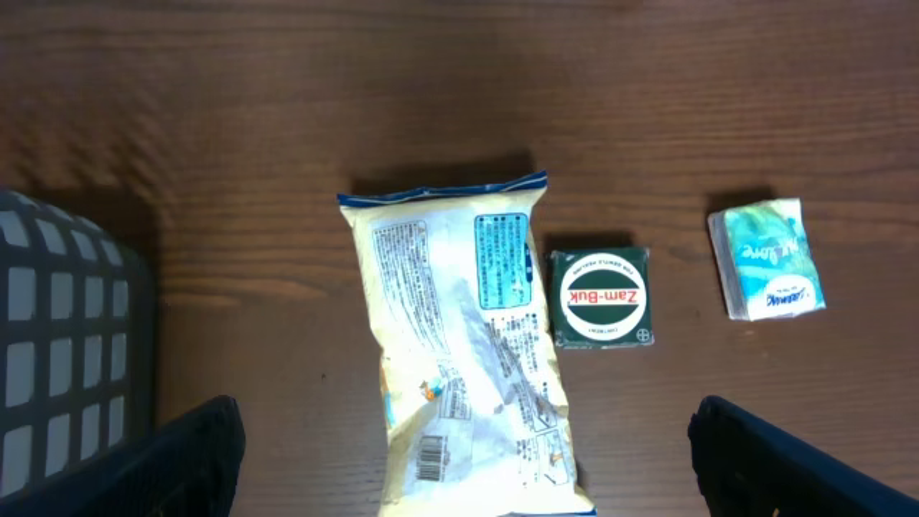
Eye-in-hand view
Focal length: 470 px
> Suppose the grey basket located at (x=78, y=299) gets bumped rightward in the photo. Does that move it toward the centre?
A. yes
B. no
A. yes
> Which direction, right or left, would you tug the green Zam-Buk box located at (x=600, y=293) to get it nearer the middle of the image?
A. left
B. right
A. left
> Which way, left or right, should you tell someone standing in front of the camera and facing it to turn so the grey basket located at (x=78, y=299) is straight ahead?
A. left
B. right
B. right
